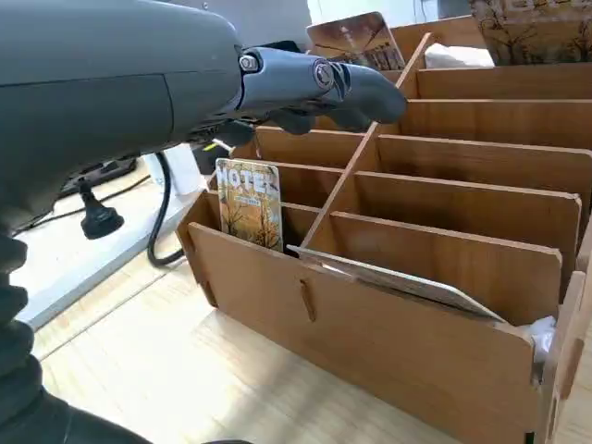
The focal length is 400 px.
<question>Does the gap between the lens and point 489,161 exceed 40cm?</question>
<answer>no</answer>
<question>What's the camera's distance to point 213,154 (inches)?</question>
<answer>Point 213,154 sits about 19.5in away.</answer>
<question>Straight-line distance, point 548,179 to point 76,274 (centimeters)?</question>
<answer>Just about 32.6cm.</answer>
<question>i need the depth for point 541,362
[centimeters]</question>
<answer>Somewhere near 11.6cm.</answer>
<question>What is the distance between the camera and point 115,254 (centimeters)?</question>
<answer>The camera is 34.3cm from point 115,254.</answer>
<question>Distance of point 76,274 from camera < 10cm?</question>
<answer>no</answer>
